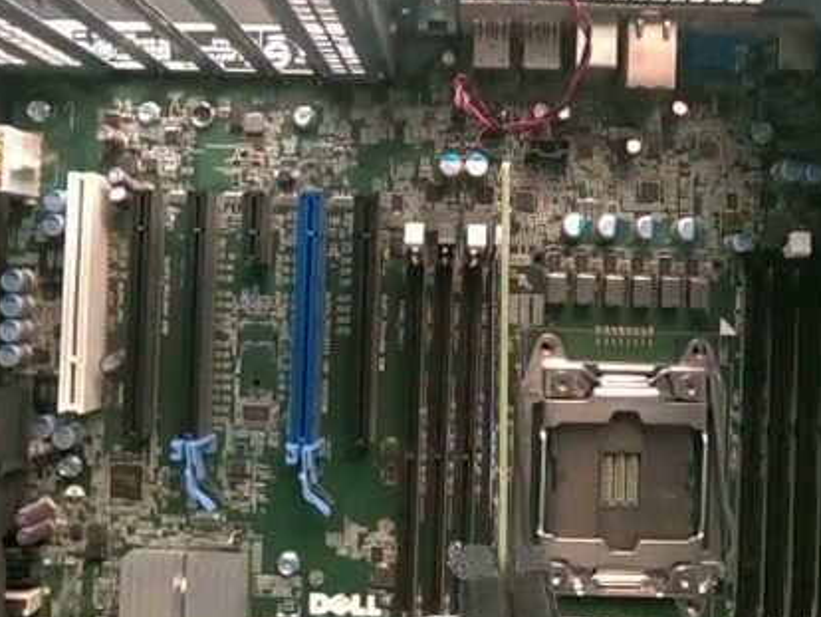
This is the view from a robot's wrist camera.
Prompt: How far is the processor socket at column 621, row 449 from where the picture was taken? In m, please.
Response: Its depth is about 0.287 m.

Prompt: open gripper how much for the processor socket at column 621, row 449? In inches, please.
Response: 3.0 in wide.

